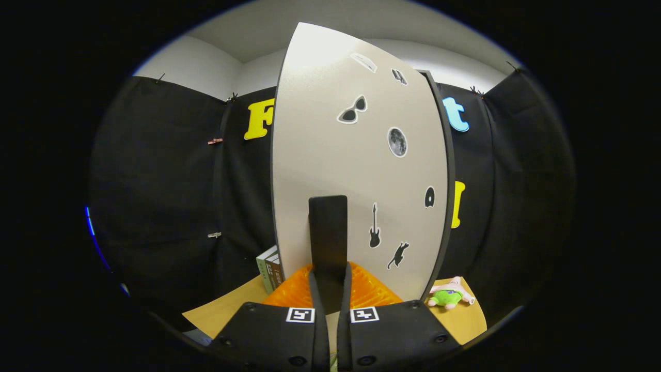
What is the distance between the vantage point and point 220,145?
36.57 inches

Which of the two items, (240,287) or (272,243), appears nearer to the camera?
(240,287)

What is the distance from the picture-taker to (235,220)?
0.951 m

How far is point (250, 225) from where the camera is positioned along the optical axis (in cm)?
94.4

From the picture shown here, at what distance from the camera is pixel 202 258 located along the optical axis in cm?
77.1

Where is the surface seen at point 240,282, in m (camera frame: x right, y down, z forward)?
(-0.715, 0.778, 0.962)

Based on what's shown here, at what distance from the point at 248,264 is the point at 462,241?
58.85 inches

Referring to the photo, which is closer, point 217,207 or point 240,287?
point 240,287

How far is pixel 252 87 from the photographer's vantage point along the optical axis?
0.963 m

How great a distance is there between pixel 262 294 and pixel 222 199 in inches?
28.72

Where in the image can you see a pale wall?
(191, 64)

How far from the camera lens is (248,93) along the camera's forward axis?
0.966 m

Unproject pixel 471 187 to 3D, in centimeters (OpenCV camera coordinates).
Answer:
(90.3, -3.8, 85.2)

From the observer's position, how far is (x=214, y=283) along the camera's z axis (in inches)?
31.35

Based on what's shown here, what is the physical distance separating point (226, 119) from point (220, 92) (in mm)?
376

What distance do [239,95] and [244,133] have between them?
494 millimetres

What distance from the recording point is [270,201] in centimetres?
91.9

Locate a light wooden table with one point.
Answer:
(227,307)

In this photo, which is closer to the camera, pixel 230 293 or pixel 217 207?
pixel 230 293
